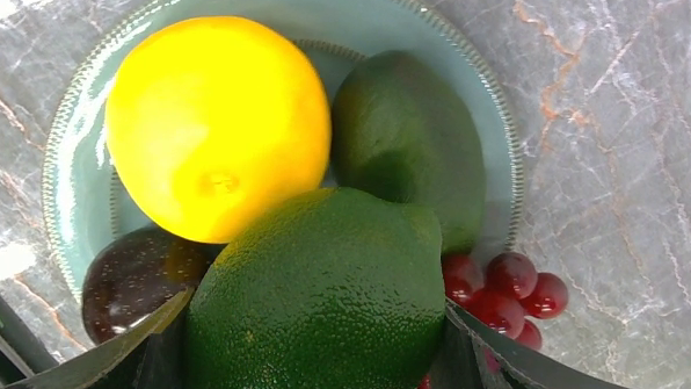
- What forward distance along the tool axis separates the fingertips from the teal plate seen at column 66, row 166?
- 65 mm more.
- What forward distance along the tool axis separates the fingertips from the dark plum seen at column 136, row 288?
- 18 mm more.
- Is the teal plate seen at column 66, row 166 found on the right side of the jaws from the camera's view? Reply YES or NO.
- NO
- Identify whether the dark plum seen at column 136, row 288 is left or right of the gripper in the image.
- Confirmed: left.
